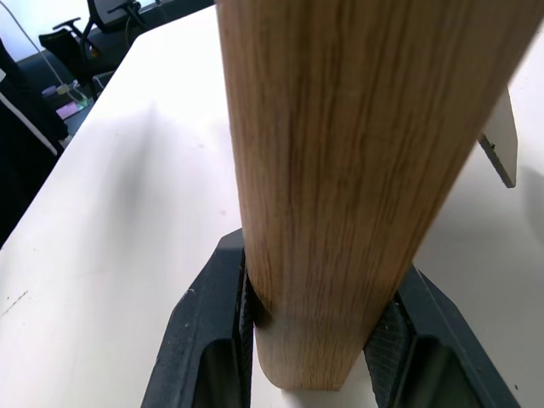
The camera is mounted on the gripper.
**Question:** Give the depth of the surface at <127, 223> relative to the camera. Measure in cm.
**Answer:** ~22.0 cm.

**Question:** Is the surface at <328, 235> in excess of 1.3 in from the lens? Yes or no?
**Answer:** Yes.

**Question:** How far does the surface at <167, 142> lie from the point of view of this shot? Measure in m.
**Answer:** ~0.285 m.

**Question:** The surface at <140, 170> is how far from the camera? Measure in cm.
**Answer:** ~26.5 cm.

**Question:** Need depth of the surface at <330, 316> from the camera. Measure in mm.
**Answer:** ~66 mm.

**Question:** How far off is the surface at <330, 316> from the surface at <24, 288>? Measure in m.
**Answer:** ~0.213 m.

